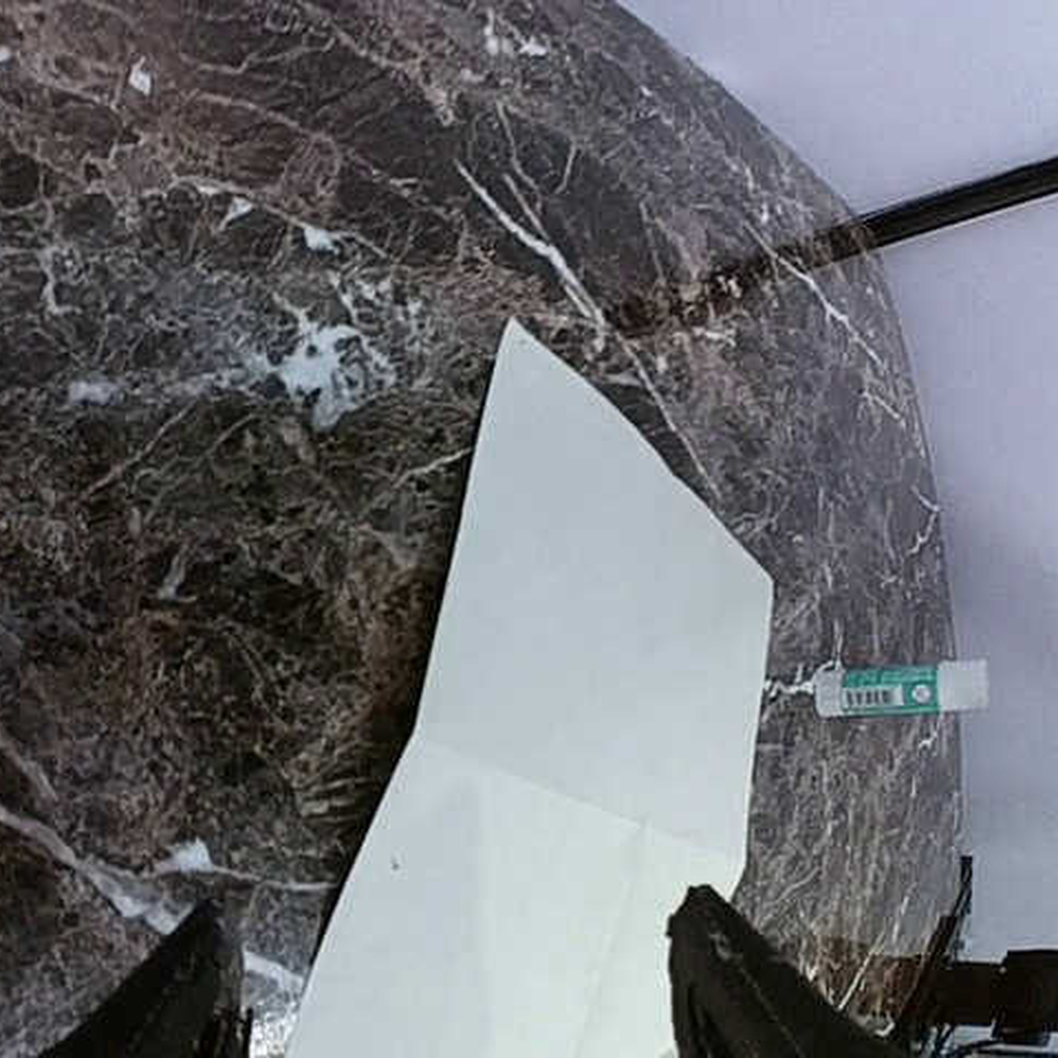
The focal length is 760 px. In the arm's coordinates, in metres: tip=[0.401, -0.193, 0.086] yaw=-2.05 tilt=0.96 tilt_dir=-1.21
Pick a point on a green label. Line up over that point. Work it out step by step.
Green label: pixel (873, 693)
Where the gripper would land: (233, 859)
Error right in the picture ≈ 0.307 m
Error up in the picture ≈ 0.025 m
Picture right, in the arm's axes = (cos(yaw), sin(yaw)) = (cos(-2.05), sin(-2.05)) = (-0.461, -0.887)
Picture up, in the arm's axes = (-sin(yaw), cos(yaw)) = (0.887, -0.461)
Move = error right × picture right + error up × picture up = 0.307 × (-0.461, -0.887) + 0.025 × (0.887, -0.461) = (-0.119, -0.284) m
Target = tip + move = (0.401, -0.193) + (-0.119, -0.284) = (0.282, -0.477) m
Length of the move = √((-0.119)² + (-0.284)²) = 0.308 m
Lined up already (within 0.02 m)? 0.308 ≥ 0.02, so no
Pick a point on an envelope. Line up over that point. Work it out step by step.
Envelope: pixel (571, 783)
Where the gripper would land: (233, 859)
Error right in the picture ≈ 0.107 m
Error up in the picture ≈ 0.008 m
Picture right, in the arm's axes = (cos(yaw), sin(yaw)) = (cos(-2.05), sin(-2.05)) = (-0.461, -0.887)
Picture up, in the arm's axes = (-sin(yaw), cos(yaw)) = (0.887, -0.461)
Move = error right × picture right + error up × picture up = 0.107 × (-0.461, -0.887) + 0.008 × (0.887, -0.461) = (-0.042, -0.099) m
Target = tip + move = (0.401, -0.193) + (-0.042, -0.099) = (0.359, -0.292) m
Length of the move = √((-0.042)² + (-0.099)²) = 0.108 m
Lined up already (within 0.02 m)? 0.108 ≥ 0.02, so no
